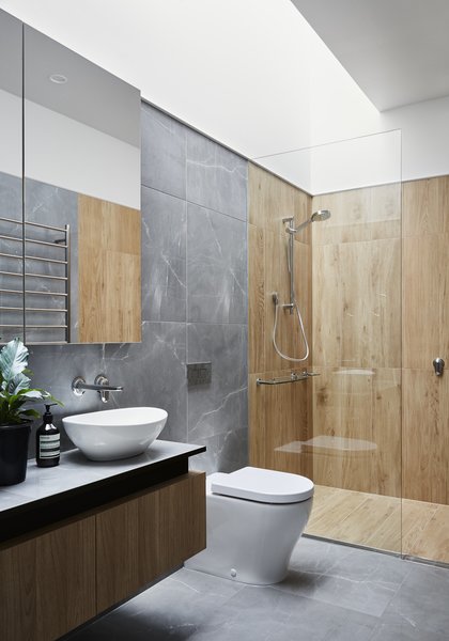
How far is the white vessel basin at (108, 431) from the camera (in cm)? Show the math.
Edges: (65, 433), (167, 419)
True span ≈ 35.8 cm
Span in pixels = sqrt((167 - 65)^2 + (433 - 419)^2) = 103 px
Focal length ≈ 540 px
Depth = focal length * true span / span in pixels = 540 * 35.8 / 103 = 187.7 cm
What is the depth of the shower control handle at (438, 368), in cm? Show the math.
Edges: (438, 357), (438, 377)
True span ≈ 13.3 cm
Span in pixels = 377 - 357 = 20 px
Depth = focal length * true span / span in pixels = 540 * 13.3 / 20 = 359.1 cm
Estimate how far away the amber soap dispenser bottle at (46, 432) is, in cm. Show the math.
Edges: (48, 404), (48, 467)
True span ≈ 21.9 cm
Span in pixels = 467 - 404 = 63 px
Depth = focal length * true span / span in pixels = 540 * 21.9 / 63 = 187.7 cm
